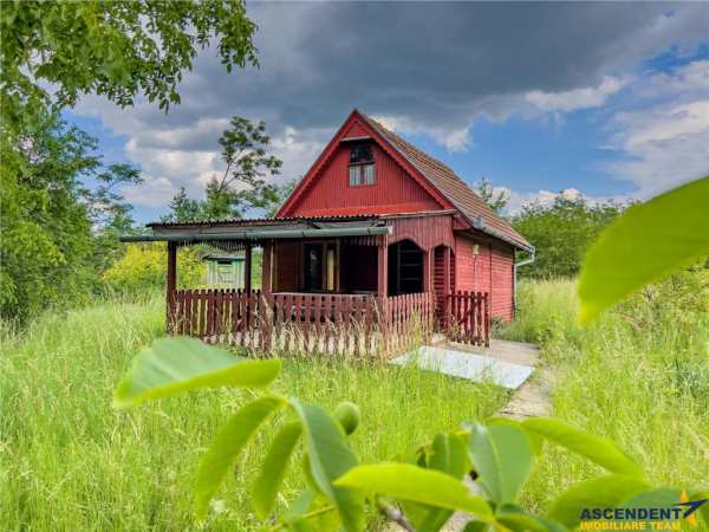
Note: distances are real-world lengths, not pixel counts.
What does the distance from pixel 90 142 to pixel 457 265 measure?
991 cm

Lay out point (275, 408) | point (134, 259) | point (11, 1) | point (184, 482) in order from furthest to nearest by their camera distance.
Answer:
point (134, 259) → point (11, 1) → point (184, 482) → point (275, 408)

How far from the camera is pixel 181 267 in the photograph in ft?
61.0

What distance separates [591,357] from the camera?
20.7 ft

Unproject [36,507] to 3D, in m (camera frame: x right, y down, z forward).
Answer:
(-1.80, 1.37, 2.62)

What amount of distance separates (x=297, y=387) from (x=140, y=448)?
64.3 inches

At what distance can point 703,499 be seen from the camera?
0.46 meters

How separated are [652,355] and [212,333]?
739cm

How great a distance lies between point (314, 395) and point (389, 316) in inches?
140

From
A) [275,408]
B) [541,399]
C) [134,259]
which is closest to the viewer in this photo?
[275,408]

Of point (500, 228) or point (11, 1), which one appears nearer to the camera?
point (11, 1)

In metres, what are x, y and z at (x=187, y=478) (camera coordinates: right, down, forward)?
(-1.00, 1.27, 2.78)

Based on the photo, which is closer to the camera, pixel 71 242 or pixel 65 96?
pixel 65 96

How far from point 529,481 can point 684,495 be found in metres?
2.89

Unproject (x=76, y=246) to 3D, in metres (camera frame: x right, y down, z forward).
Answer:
(-5.32, -0.37, 8.85)

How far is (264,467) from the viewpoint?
0.49 m

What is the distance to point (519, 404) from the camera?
529 centimetres

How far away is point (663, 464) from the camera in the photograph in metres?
3.00

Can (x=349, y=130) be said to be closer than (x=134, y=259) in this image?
Yes

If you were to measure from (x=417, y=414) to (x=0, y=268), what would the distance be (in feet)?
21.7

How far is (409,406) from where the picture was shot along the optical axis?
13.5ft

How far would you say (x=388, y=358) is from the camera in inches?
277

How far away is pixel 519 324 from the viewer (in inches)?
476
